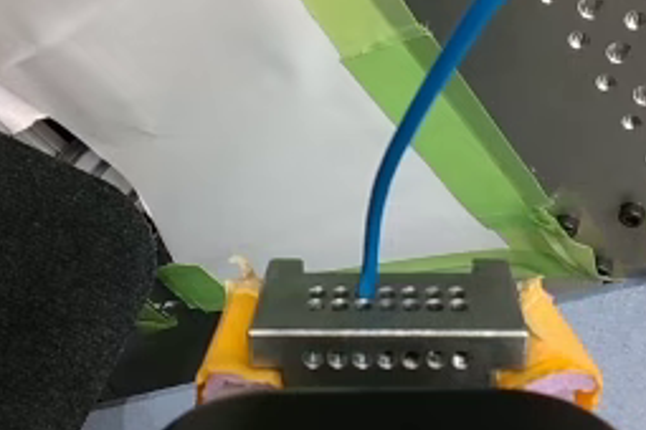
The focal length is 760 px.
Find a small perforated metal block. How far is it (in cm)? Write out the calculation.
Pixel: (426, 335)
Edge pixels: (252, 323), (523, 323)
Size in pixels = 523 - 252 = 271 px
True size ~ 4.1 cm
Depth = focal length * true size / size in pixels = 760 * 4.1 / 271 = 11.5 cm
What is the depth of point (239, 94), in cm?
35.7
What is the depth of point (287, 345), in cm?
11.3
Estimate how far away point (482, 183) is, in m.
0.336
